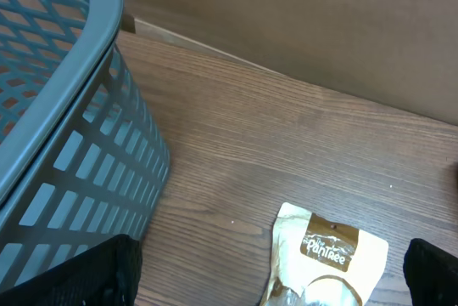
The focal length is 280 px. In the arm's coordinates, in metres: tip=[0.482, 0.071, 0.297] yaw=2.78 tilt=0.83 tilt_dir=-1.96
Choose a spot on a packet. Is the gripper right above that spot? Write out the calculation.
Packet: pixel (328, 257)
Where the gripper would land: (261, 260)
Error right in the image ≈ 0.088 m
Error up in the image ≈ 0.004 m
Image right, in the arm's axes = (cos(yaw), sin(yaw)) = (cos(2.78), sin(2.78)) = (-0.935, 0.354)
Image up, in the arm's axes = (-sin(yaw), cos(yaw)) = (-0.354, -0.935)
Move = error right × image right + error up × image up = 0.088 × (-0.935, 0.354) + 0.004 × (-0.354, -0.935) = (-0.084, 0.027) m
Goal = tip + move = (0.482, 0.071) + (-0.084, 0.027) = (0.398, 0.098) m
Distance to move = √((-0.084)² + 0.027²) = 0.088 m
Lined up (within 0.02 m)? 0.088 ≥ 0.02, so no
